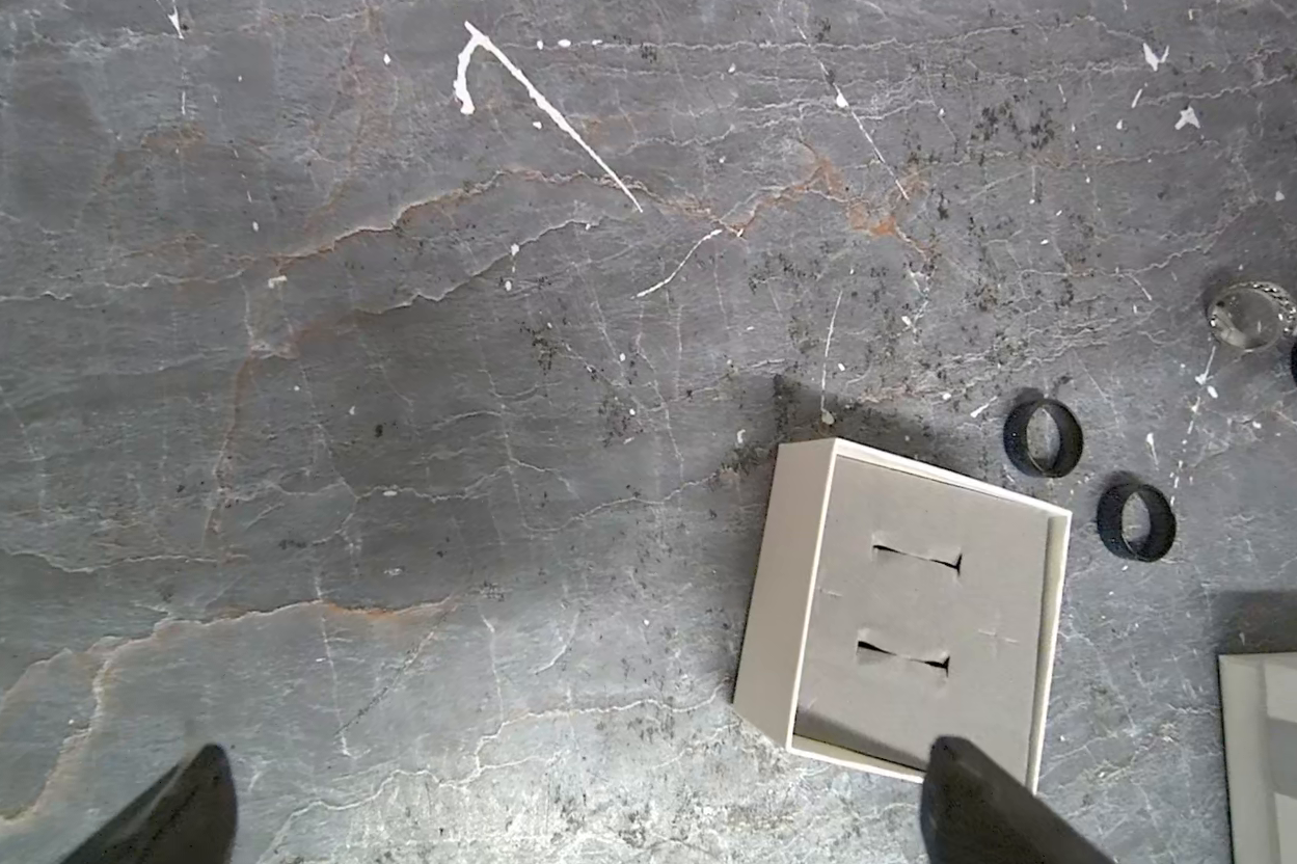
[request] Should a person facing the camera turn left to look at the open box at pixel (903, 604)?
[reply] Yes
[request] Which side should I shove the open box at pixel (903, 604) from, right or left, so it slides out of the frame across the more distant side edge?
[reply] Right
